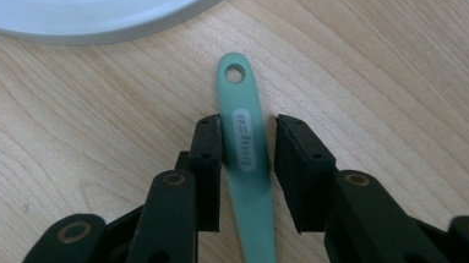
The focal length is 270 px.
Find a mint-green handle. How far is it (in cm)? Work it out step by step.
Pixel: (238, 98)
Edge pixels: (227, 162), (267, 157)
Span in the image = √((267 − 227)² + (162 − 157)²) = 40 px
Physical span ≈ 1.4 cm
Depth = focal length × physical span / span in the image = 270 × 1.4 / 40 = 9.4 cm
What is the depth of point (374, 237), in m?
0.050
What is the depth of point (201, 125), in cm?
8.7
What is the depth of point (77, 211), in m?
0.112
